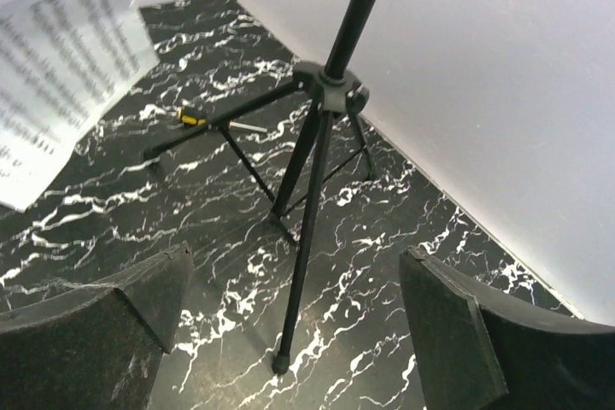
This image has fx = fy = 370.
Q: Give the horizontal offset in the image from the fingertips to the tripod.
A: 2.8 cm to the right to line up with the tripod.
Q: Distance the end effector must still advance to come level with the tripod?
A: Roughly 22.3 cm ahead of the tips.
